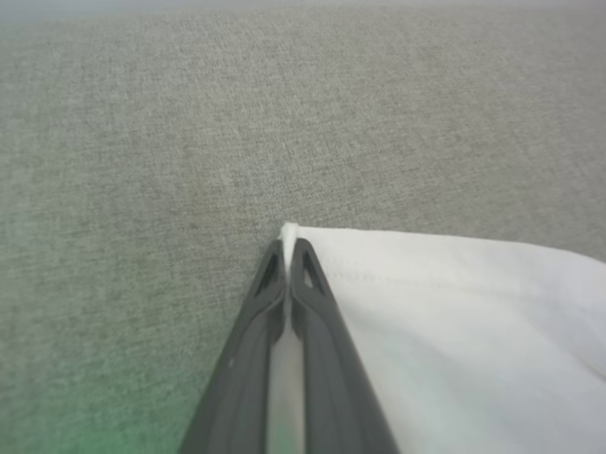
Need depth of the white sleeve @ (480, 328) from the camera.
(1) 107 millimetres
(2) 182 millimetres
1
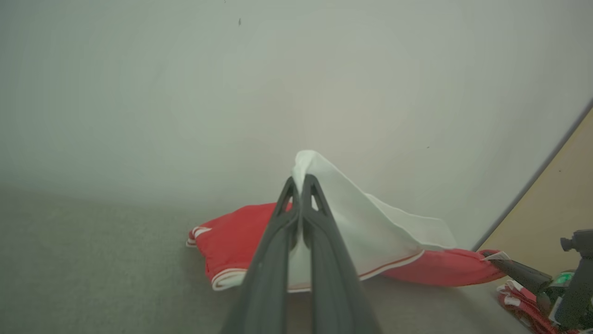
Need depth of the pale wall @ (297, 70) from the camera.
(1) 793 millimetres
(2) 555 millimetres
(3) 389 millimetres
3
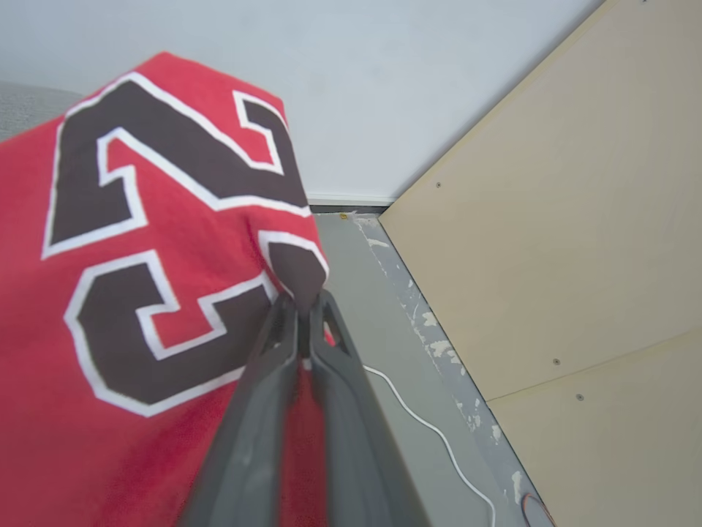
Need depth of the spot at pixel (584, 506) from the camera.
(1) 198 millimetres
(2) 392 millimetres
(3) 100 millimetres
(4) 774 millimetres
4
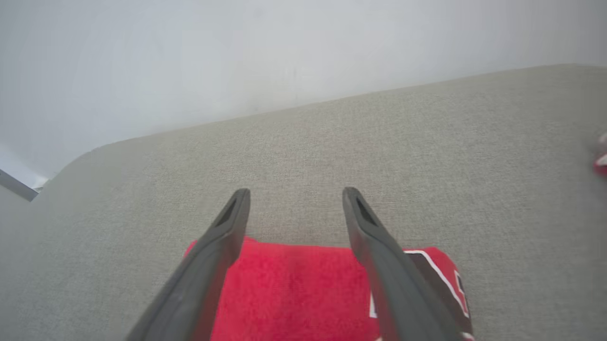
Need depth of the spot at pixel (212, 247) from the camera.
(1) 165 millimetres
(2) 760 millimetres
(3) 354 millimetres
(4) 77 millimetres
4
